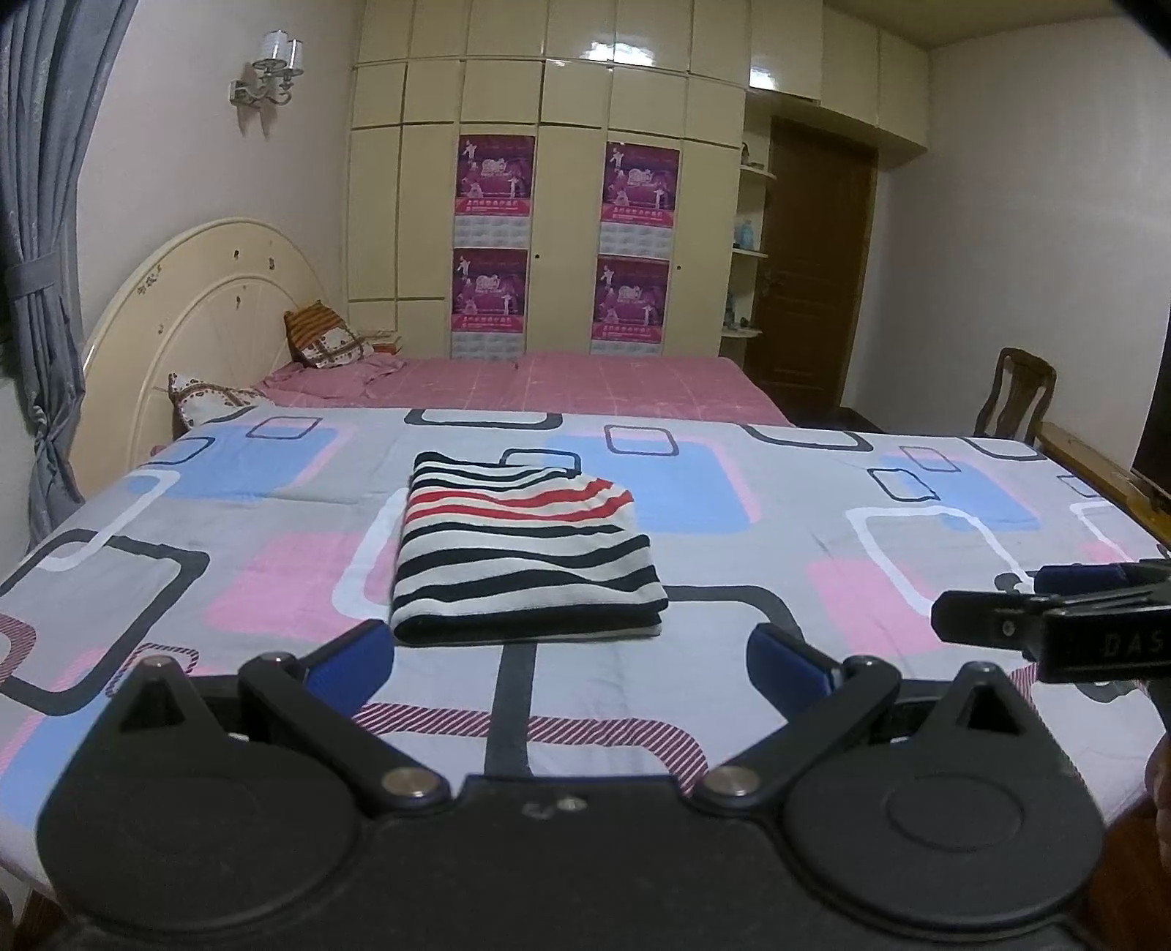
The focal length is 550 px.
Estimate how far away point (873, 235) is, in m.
3.161
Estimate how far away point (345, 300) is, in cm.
267.3
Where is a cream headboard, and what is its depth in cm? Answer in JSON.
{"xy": [191, 322], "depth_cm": 125.8}
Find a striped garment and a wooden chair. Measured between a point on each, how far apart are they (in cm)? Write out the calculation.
Striped garment: at (524, 557), depth ≈ 45.9 cm
Wooden chair: at (1014, 392), depth ≈ 205.9 cm
Offset in the image plane ≈ 234.8 cm
Depth offset = 205.9 − 45.9 = 160.0 cm
Distance = √(offset in the image plane² + depth offset²) = √(234.8² + 160.0²) = 284.1 cm
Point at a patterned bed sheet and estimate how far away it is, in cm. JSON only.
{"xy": [842, 542], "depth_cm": 61.1}
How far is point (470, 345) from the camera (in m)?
2.907
